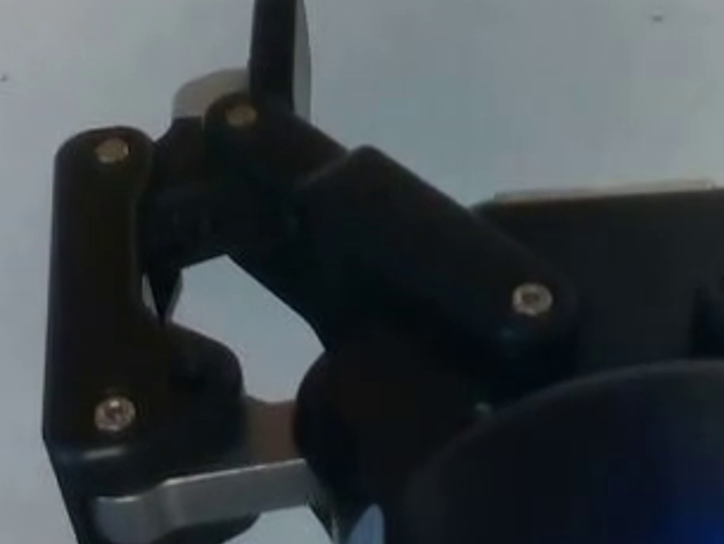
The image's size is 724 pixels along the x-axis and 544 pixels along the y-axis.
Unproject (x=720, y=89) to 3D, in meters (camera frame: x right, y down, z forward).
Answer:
(0.112, -0.057, 0.448)

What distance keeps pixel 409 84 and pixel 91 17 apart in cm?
10.1

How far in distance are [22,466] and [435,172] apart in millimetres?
258

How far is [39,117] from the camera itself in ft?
1.555

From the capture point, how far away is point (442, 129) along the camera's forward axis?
0.468 m

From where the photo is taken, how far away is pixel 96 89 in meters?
0.463

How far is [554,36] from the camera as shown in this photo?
0.435 meters

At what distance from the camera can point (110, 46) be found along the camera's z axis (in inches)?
17.68

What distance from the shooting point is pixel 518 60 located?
44.3cm

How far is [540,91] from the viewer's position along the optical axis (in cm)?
45.3

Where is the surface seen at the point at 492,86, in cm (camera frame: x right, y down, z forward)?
(4.1, -5.9, 45.2)

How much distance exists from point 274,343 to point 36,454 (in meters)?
0.138

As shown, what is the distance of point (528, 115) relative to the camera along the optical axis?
460 mm

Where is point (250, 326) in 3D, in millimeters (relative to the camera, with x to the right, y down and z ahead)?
(-42, 21, 550)

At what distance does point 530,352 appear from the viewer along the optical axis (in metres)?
0.135
